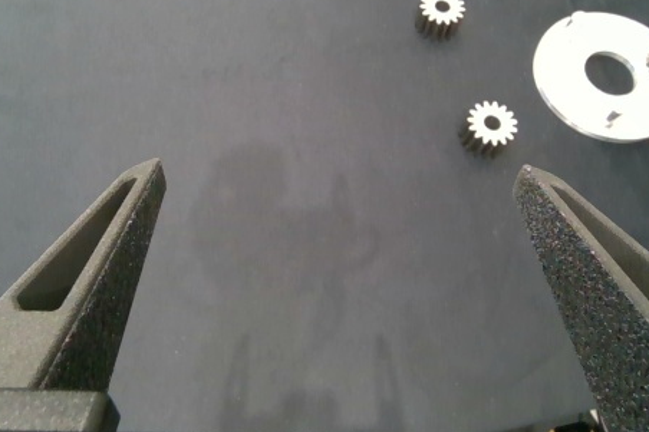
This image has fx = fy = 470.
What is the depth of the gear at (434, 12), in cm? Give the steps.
Real size ≈ 4.1 cm
Endpoints: (419, 8), (462, 20)
Size in pixels = √((462 - 419)² + (20 - 8)²) = 45 px
Distance = focal length × real size / size in pixels = 470 × 4.1 / 45 = 42.8 cm
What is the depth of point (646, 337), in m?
0.076
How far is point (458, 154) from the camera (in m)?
0.412
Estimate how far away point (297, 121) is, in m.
0.422
